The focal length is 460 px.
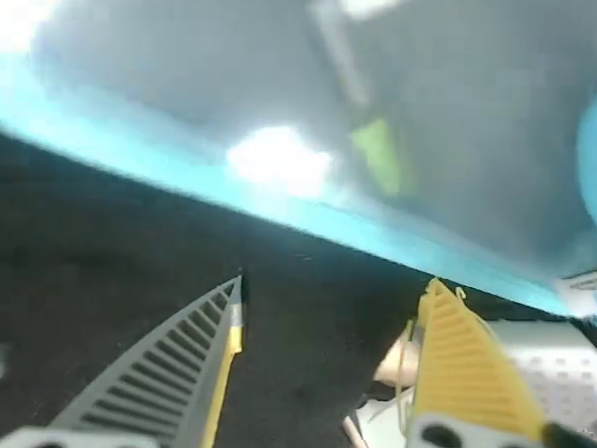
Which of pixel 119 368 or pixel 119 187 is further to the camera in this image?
pixel 119 187

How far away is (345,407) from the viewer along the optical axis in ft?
0.646

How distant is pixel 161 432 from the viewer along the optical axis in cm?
8.2

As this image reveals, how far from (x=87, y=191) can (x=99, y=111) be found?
0.088ft

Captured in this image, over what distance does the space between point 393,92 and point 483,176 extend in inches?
1.70

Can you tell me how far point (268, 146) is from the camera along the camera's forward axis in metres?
0.145

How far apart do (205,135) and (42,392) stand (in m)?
0.129

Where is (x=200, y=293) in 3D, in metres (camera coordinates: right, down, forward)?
(-0.036, 0.025, 0.166)

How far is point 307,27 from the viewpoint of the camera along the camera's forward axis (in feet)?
0.427

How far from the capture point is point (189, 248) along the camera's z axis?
0.518 feet

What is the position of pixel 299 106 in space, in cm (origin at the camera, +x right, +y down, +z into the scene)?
(0.0, -3.6, 14.0)

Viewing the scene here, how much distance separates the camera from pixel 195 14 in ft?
0.417

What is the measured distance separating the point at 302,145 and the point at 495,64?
0.203 feet

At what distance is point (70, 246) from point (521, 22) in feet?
0.517

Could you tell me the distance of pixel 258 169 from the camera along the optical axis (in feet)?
0.486

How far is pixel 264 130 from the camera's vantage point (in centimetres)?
14.3

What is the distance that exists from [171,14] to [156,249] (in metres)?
0.074

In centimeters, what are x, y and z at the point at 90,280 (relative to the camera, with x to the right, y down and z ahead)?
(-7.4, 2.0, 16.2)

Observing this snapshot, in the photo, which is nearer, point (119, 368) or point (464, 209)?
point (119, 368)

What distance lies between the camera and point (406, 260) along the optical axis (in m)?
0.166
